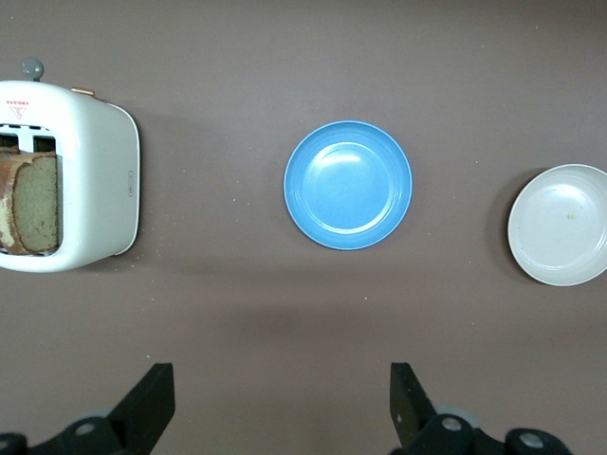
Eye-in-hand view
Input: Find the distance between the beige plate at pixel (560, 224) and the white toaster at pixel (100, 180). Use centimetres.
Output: around 69.8 cm
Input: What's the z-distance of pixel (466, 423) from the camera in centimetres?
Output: around 10.4 cm
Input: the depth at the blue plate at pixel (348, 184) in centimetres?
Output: around 58.5 cm
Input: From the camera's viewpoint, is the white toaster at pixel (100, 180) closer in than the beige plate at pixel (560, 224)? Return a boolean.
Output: true
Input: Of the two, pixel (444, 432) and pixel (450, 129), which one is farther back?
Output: pixel (450, 129)
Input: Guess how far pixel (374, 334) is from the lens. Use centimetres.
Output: around 62.6 cm
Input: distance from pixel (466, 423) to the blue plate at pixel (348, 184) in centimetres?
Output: around 49.8 cm
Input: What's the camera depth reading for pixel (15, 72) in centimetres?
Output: around 55.6 cm
